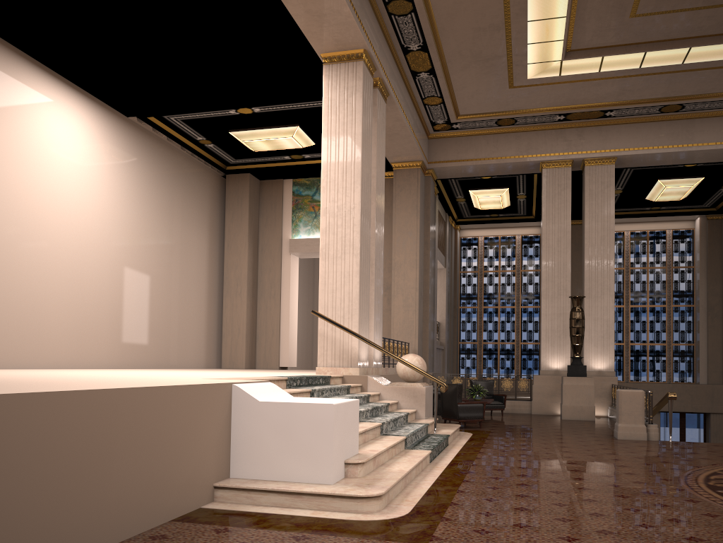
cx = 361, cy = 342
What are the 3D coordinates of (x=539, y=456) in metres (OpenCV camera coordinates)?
(2.30, 1.46, 8.04)

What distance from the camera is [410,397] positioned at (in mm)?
9876

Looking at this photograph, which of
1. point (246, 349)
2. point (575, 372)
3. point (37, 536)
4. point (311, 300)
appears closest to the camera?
point (37, 536)

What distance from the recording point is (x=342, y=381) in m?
10.2

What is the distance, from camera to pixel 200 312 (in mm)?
16347

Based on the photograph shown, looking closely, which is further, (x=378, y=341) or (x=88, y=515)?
(x=378, y=341)

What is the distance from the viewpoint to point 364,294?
34.5ft

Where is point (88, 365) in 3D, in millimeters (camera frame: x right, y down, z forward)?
(-5355, 448, 12206)

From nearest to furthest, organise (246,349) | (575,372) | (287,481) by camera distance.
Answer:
(287,481), (575,372), (246,349)

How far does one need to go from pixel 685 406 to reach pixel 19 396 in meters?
21.4

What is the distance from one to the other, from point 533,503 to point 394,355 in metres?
4.34

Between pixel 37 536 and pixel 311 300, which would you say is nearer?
pixel 37 536

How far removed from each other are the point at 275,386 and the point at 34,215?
7.29m

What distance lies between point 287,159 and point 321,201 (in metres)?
6.56

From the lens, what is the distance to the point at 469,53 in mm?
12275

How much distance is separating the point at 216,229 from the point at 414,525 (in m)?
14.2

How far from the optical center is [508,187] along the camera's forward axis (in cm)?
1850

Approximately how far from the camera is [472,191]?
18.8 metres

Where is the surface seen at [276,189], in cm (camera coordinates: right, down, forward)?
(-241, -435, 1762)

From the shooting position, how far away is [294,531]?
424 cm

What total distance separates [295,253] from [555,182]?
281 inches

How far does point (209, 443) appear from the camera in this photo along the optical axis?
5012mm

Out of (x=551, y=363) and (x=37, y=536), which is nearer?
(x=37, y=536)
